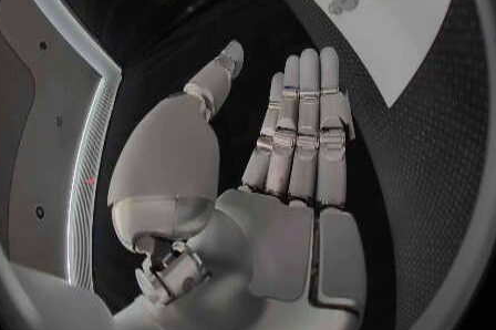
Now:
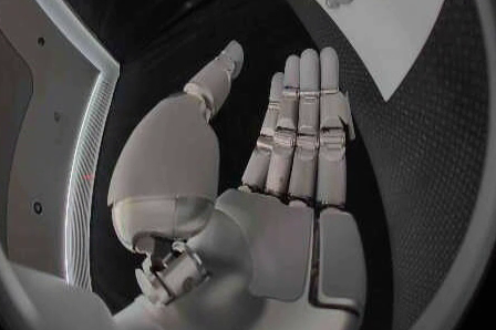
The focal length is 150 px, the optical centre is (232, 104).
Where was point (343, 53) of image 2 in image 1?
[346, 58]
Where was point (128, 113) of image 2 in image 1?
[130, 117]
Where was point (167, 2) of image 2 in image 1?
[168, 7]
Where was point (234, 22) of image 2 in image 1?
[235, 26]
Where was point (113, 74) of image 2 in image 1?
[115, 79]
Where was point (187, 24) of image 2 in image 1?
[188, 29]
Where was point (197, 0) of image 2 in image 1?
[198, 4]
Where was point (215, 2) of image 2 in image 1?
[216, 6]
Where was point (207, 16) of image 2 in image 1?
[208, 20]
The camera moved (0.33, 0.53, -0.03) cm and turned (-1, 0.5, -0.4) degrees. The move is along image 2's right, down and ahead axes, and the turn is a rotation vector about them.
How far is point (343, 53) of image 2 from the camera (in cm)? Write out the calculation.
Same point in image 1: (346, 58)
Lens distortion: too large to triangulate
Estimated depth ≈ 24.4 cm
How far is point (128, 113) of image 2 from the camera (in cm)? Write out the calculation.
Same point in image 1: (130, 117)
Lens distortion: too large to triangulate
Estimated depth ≈ 111.0 cm
